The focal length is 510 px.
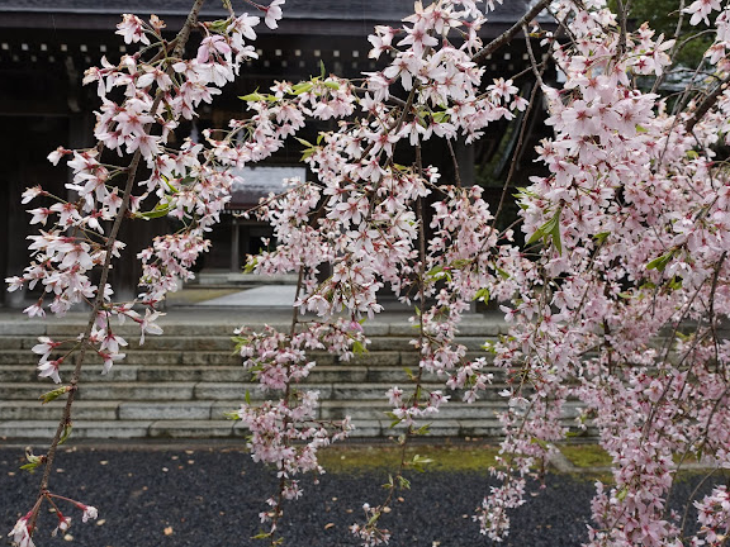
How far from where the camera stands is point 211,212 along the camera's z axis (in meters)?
2.33

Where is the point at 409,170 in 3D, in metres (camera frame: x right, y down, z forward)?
(0.16, -0.36, 1.74)

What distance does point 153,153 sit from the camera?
1202 mm

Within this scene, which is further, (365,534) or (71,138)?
(71,138)

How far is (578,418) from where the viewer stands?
3112mm

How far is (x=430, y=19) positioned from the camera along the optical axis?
3.93 ft

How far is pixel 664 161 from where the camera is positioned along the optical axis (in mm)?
1746

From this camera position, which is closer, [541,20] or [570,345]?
[570,345]

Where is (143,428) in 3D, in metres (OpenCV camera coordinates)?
(-2.30, 1.61, 5.33)

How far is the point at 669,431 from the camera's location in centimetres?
246

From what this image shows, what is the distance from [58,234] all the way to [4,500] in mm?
3950

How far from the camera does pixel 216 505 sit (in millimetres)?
3929

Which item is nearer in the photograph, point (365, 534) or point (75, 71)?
point (365, 534)

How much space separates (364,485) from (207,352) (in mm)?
2868

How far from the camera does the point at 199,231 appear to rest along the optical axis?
7.79 ft

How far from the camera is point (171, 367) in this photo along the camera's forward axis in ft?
19.8

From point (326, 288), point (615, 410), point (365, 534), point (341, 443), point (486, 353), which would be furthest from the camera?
point (486, 353)

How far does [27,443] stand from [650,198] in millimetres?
6023

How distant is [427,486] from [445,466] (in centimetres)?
47

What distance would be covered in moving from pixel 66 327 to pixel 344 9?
675 centimetres

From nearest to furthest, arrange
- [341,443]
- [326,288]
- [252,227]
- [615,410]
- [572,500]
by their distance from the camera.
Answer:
[326,288]
[615,410]
[572,500]
[341,443]
[252,227]

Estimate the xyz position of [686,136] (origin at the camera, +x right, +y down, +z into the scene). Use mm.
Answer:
(1207, -517, 1876)

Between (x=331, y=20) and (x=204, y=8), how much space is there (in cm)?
238
